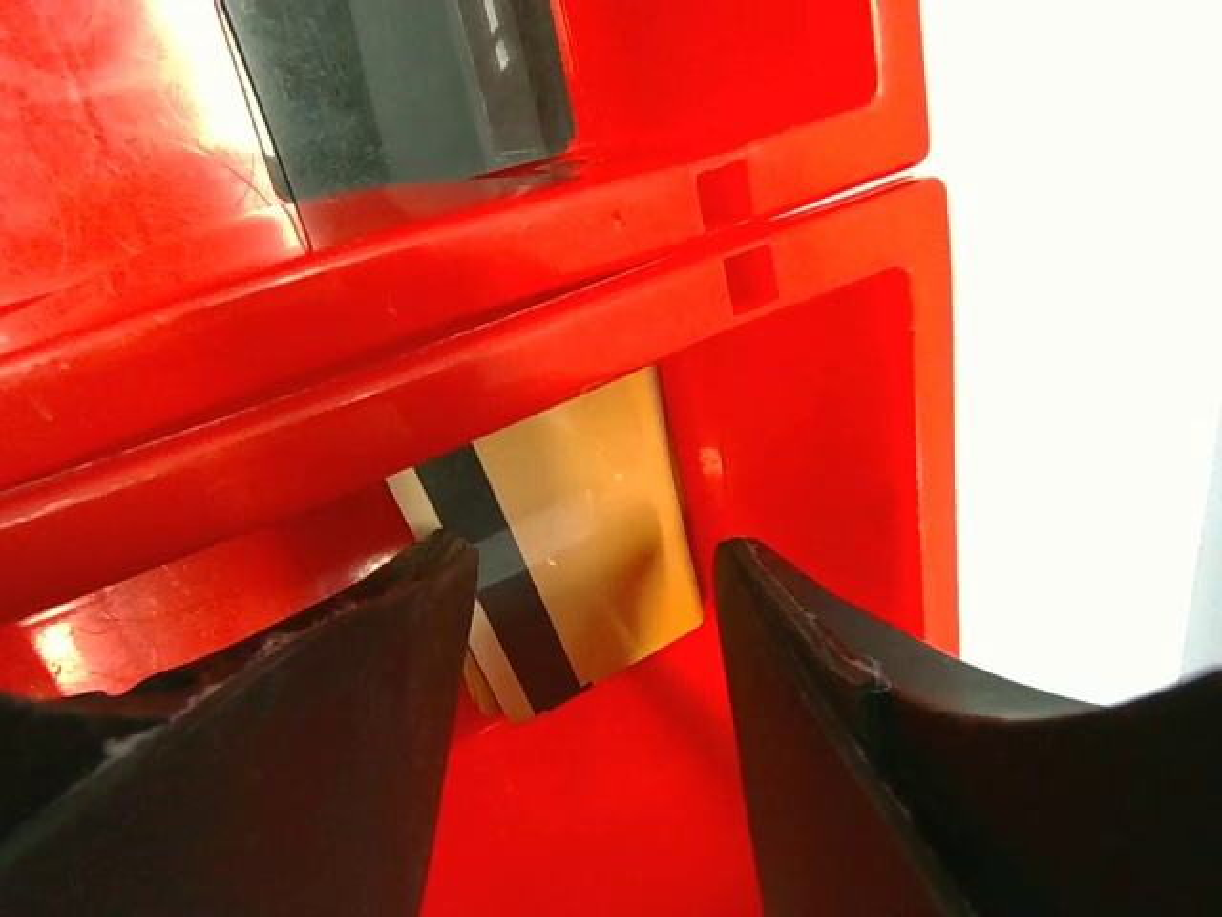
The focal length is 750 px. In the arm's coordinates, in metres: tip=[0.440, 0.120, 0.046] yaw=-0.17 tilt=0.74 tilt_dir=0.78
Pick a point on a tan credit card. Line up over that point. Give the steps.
Tan credit card: at (566, 501)
Spot straight below the gripper: (555, 517)
Error right in the image ≈ 0.003 m
Error up in the image ≈ 0.004 m
Image right, in the arm's axes = (cos(yaw), sin(yaw)) = (cos(-0.17), sin(-0.17)) = (0.986, -0.169)
Image up, in the arm's axes = (-sin(yaw), cos(yaw)) = (0.169, 0.986)
Move = error right * image right + error up * image up = 0.003 * (0.986, -0.169) + 0.004 * (0.169, 0.986) = (0.004, 0.003) m
Goal = tip + move = (0.440, 0.120) + (0.004, 0.003) = (0.444, 0.123) m
Length of the move = sqrt(0.004^2 + 0.003^2) = 0.005 m
Lined up before the move (within 0.02 m)? 0.005 < 0.02, so yes
